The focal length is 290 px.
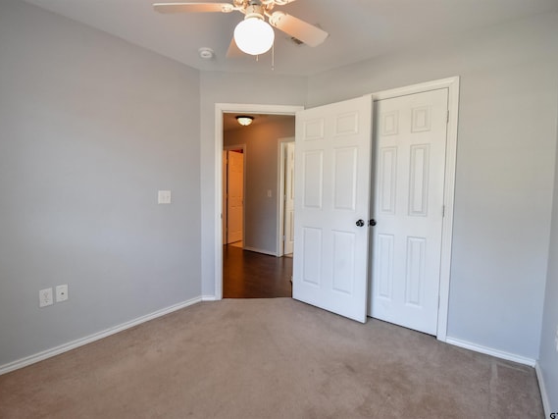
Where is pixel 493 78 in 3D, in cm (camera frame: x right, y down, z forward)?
(154, -94, 212)

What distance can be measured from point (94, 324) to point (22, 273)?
2.19 feet

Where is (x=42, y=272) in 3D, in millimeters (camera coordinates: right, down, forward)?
(-1649, 437, 1940)

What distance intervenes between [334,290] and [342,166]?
1.20m

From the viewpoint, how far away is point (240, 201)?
6694 millimetres

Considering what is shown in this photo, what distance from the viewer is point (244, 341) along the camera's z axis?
2.25 metres

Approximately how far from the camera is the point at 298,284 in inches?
122

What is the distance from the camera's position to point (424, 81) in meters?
2.39

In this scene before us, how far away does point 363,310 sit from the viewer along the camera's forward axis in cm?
262

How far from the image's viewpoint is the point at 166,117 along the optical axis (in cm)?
267

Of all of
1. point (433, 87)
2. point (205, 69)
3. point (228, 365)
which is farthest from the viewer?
point (205, 69)

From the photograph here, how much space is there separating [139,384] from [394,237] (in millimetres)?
2218

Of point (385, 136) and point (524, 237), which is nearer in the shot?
point (524, 237)

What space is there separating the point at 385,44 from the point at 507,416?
2.64 metres

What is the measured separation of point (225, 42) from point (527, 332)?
10.2 feet

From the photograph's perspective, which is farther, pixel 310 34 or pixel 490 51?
pixel 490 51

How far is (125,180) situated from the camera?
2.38 m

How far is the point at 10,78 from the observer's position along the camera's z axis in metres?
1.76

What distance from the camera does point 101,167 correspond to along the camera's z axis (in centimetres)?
223

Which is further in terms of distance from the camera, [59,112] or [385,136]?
[385,136]

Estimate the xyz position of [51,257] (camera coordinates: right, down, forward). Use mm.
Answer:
(-1615, 340, 1976)

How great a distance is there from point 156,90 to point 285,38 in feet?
4.06

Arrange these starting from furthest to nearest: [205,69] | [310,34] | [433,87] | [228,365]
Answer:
1. [205,69]
2. [433,87]
3. [228,365]
4. [310,34]
